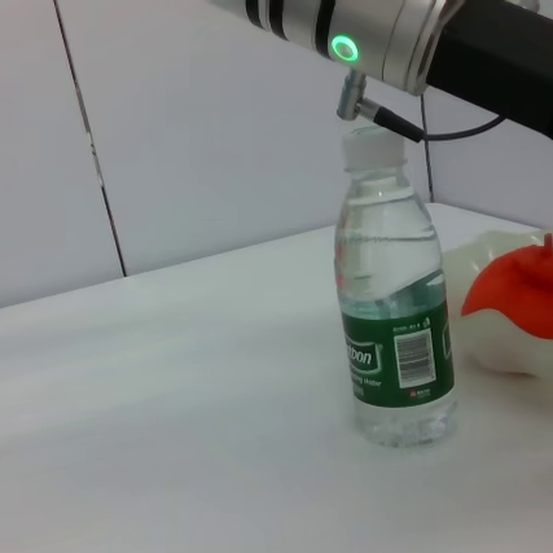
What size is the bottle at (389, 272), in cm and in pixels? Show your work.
True size ≈ 17.6 cm
Opposite edges: (372, 127), (410, 446)
Size in the image = √((410 - 372)² + (446 - 127)²) = 321 px
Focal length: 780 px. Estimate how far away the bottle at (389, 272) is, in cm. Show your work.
Distance = focal length × true size / size in the image = 780 × 17.6 / 321 = 42.8 cm
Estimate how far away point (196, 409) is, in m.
0.541
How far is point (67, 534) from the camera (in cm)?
42.1
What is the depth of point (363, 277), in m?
0.416
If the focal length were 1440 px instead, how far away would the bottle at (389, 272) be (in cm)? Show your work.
Distance = focal length × true size / size in the image = 1440 × 17.6 / 321 = 79.0 cm
